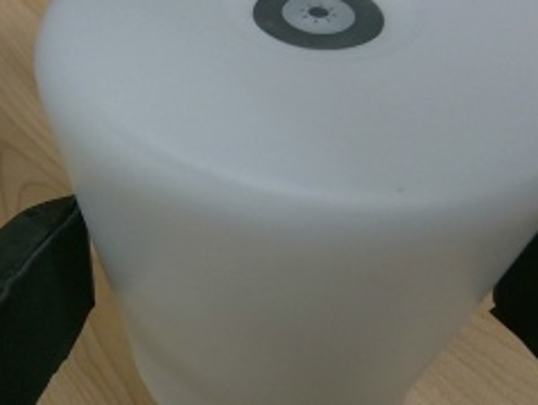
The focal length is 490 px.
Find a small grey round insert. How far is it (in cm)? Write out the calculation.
Location: (322, 16)
Opposite edges: (254, 15), (383, 15)
Size in pixels = 383 − 254 = 129 px
Real size ≈ 1.7 cm
Distance from the camera = focal length × real size ÷ size in pixels = 490 × 1.7 ÷ 129 = 6.5 cm
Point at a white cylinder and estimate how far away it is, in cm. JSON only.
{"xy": [324, 177], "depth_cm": 4.9}
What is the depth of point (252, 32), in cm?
6.3
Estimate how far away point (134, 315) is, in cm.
8.1
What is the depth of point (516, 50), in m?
0.063
